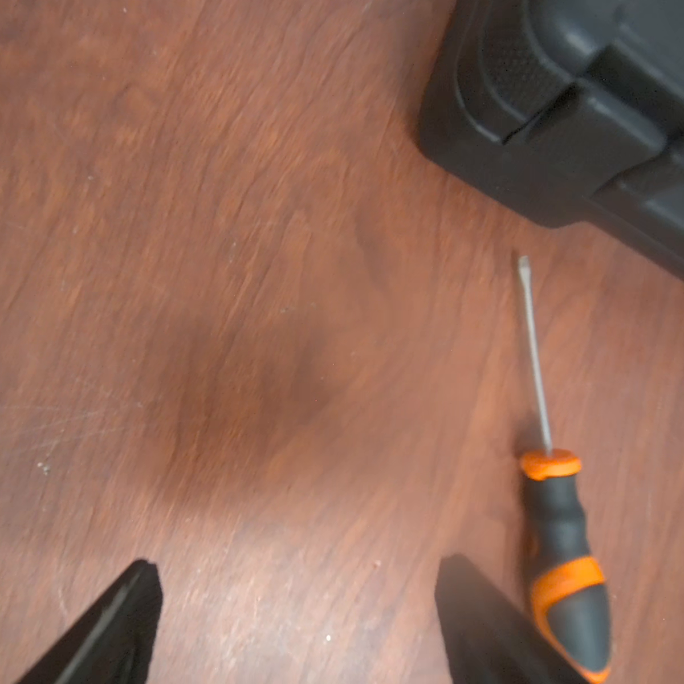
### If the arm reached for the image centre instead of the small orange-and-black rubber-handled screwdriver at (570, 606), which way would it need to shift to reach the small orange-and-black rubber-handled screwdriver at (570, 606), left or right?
right

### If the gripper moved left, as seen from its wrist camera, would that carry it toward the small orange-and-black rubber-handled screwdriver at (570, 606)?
no

